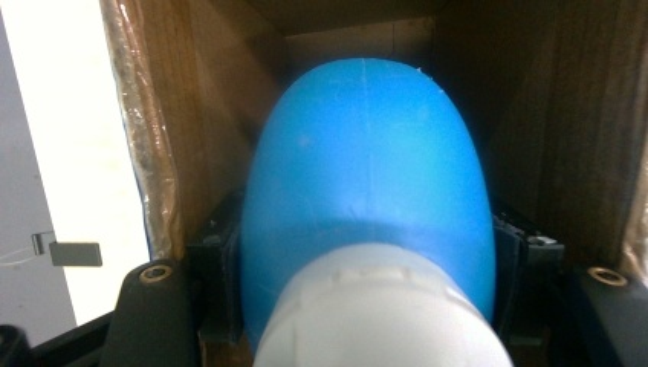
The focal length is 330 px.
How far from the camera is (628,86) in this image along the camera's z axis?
0.061m

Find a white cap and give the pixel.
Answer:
(382, 314)

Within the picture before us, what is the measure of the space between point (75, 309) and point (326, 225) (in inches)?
13.18

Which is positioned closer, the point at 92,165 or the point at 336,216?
the point at 336,216

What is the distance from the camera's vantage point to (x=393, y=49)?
21.0cm

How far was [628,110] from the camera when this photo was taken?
6.1 centimetres

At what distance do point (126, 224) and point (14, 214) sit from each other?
4.34 inches

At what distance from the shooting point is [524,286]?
0.235ft

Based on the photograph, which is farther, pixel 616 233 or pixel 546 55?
pixel 546 55

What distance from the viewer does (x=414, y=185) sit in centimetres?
6.9

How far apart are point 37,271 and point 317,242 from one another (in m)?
0.358

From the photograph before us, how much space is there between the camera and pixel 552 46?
0.084m

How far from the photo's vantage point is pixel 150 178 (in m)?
0.069

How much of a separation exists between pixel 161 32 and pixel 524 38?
0.089m

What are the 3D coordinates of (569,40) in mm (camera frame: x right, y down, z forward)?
(57, -34, 77)

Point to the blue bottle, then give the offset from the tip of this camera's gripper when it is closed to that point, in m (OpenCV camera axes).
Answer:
(367, 190), offset (-0.001, -0.006, -0.045)

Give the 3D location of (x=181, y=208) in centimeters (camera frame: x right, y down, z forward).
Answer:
(-2.8, 0.5, 6.4)

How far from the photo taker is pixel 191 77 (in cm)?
8.4
